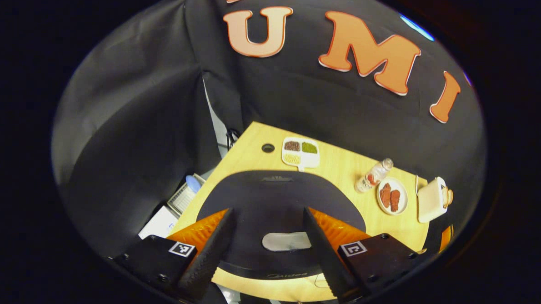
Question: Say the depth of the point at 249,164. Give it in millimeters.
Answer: About 548 mm.

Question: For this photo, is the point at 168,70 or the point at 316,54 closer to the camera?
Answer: The point at 316,54.

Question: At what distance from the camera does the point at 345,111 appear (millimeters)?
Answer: About 498 mm.

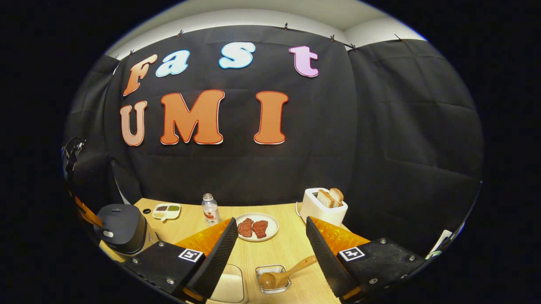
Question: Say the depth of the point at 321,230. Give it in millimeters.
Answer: About 104 mm.

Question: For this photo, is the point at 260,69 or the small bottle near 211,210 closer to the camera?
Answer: The small bottle near 211,210.

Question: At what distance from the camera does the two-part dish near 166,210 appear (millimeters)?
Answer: About 538 mm.

